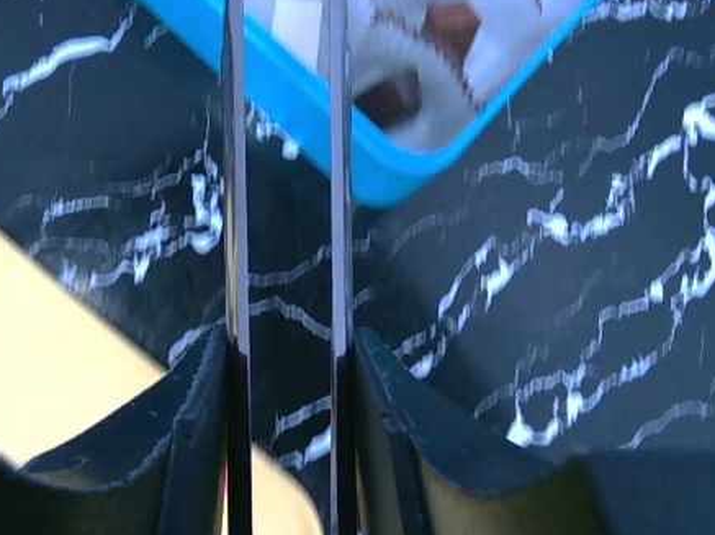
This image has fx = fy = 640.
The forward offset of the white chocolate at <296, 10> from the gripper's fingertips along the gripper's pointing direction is 7.0in.
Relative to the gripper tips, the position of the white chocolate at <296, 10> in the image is higher.
